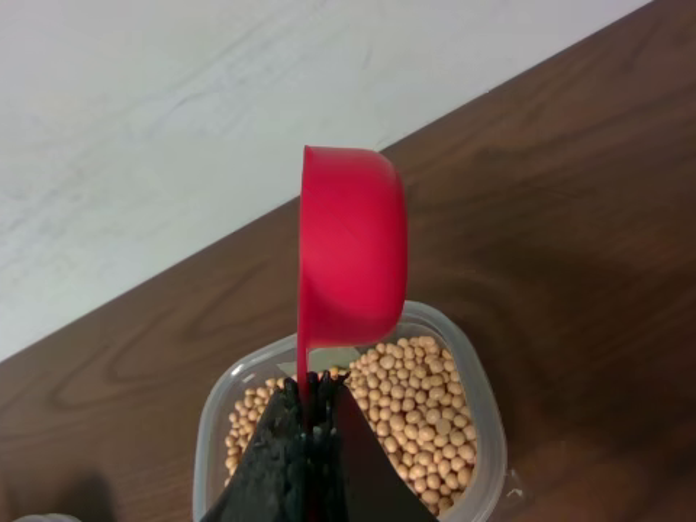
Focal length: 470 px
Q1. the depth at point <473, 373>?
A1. Estimated at 21.9 centimeters.

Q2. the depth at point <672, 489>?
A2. Estimated at 22.3 centimeters.

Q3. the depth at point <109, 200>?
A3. Estimated at 43.8 centimeters.

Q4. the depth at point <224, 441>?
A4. Estimated at 26.6 centimeters.

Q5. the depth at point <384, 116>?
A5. Estimated at 43.0 centimeters.

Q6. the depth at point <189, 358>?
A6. Estimated at 41.6 centimeters.

